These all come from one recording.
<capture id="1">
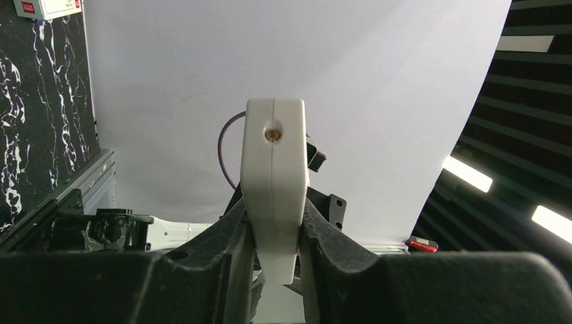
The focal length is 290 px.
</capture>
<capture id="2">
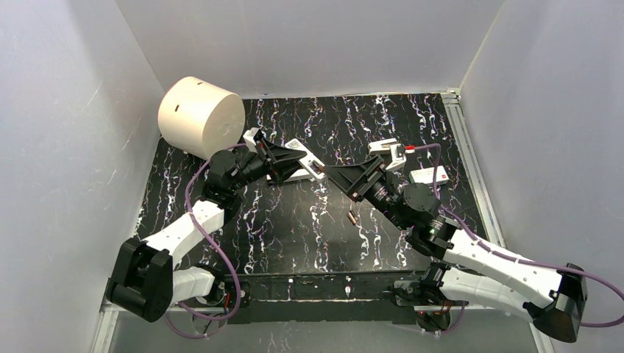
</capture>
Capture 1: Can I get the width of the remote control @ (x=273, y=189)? 0.8 inches
